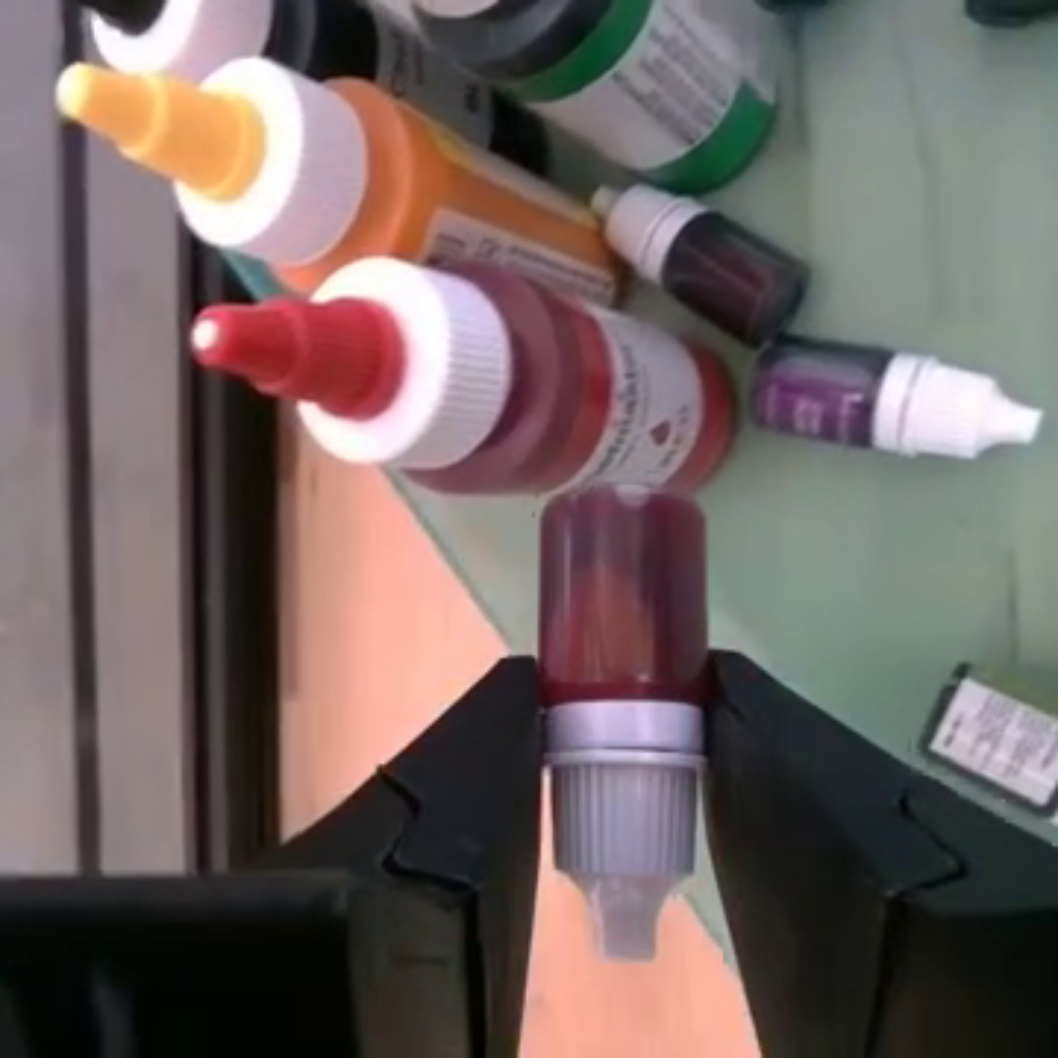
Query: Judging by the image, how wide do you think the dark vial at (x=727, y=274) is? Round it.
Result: 2 centimeters
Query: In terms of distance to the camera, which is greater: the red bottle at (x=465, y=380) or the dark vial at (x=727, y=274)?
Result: The dark vial
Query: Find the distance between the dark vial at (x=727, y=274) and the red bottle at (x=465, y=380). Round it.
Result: 8 centimeters
